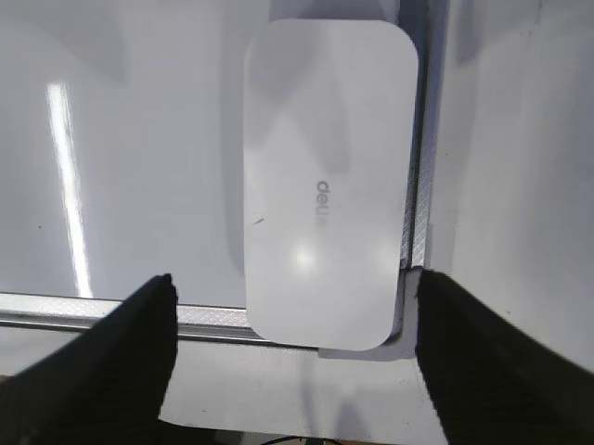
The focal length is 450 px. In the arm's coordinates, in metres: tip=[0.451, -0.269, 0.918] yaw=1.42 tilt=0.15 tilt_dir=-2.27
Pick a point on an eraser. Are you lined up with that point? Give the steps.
Eraser: at (328, 181)
Where the gripper would land: (310, 221)
Offset right in the image ≈ 0.007 m
Offset up in the image ≈ 0.016 m
Image right, in the arm's axes = (cos(yaw), sin(yaw)) = (cos(1.42), sin(1.42)) = (0.150, 0.989)
Image up, in the arm's axes = (-sin(yaw), cos(yaw)) = (-0.989, 0.150)
Move = offset right × image right + offset up × image up = 0.007 × (0.150, 0.989) + 0.016 × (-0.989, 0.150) = (-0.015, 0.009) m
Goal = tip + move = (0.451, -0.269) + (-0.015, 0.009) = (0.436, -0.260) m
Length of the move = √((-0.015)² + 0.009²) = 0.017 m
Lined up (within 0.02 m)? 0.017 < 0.02, so yes
